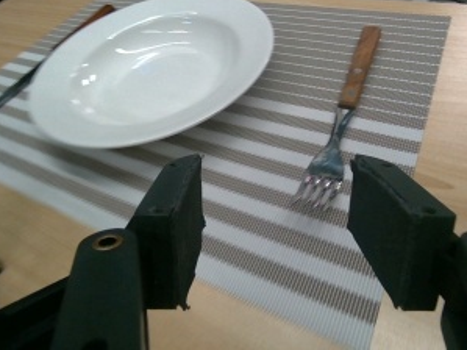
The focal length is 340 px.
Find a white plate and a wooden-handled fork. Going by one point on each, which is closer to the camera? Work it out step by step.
White plate: at (152, 69), depth ≈ 32.5 cm
Wooden-handled fork: at (345, 103), depth ≈ 25.3 cm
Comparison: 25.3 < 32.5
Closer to the camera: wooden-handled fork
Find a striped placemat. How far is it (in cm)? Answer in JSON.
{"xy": [400, 46], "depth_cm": 29.2}
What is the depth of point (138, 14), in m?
0.349
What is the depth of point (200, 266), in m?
0.199
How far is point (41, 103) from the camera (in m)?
0.273
